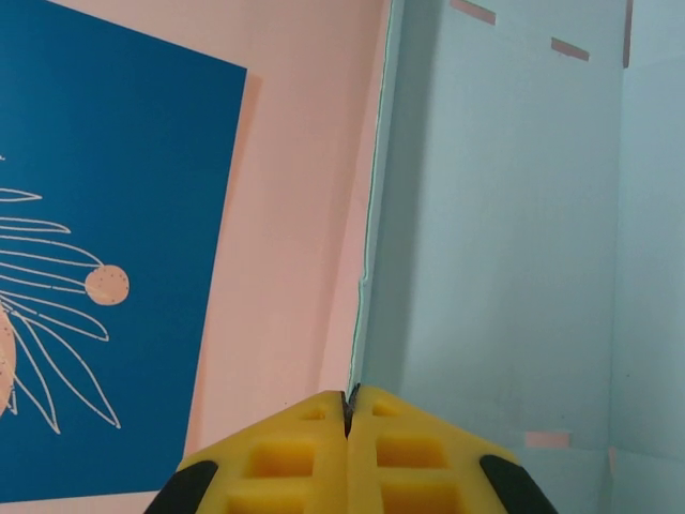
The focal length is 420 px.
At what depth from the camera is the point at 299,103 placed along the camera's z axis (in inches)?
17.29

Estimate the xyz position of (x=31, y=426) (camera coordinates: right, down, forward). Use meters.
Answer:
(-0.266, 0.146, 0.356)

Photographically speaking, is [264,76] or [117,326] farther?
[264,76]

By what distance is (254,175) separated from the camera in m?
0.425

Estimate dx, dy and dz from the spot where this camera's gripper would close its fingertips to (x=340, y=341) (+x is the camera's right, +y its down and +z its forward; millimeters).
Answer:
(-4, 49, 324)

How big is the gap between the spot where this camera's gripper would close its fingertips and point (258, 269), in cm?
34.8

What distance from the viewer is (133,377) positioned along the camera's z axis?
0.387 m

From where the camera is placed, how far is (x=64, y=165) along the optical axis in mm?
359

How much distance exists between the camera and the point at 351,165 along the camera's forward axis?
1.510 ft

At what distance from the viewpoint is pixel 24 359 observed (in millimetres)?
353

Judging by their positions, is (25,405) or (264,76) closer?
(25,405)

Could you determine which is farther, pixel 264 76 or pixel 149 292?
pixel 264 76

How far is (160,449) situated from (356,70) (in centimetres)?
43.7

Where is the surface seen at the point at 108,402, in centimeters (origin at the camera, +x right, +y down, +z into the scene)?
(-21.3, 13.2, 37.9)

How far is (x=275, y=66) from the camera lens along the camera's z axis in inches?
16.86

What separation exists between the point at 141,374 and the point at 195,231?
142mm

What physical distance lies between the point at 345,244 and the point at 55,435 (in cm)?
31.5

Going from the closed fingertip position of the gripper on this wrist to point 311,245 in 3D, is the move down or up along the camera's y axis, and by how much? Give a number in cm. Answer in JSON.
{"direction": "up", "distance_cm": 4.6}

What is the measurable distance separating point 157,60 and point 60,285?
0.220 m

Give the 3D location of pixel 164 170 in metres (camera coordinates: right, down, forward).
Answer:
(-0.167, -0.080, 0.391)

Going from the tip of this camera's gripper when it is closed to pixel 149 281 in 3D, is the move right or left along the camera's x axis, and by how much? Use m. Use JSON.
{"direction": "left", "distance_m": 0.182}

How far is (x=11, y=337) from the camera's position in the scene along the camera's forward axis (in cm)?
34.8

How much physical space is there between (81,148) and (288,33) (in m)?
0.229

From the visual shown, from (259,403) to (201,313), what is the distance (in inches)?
4.42

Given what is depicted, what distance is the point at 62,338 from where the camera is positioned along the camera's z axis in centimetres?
36.3
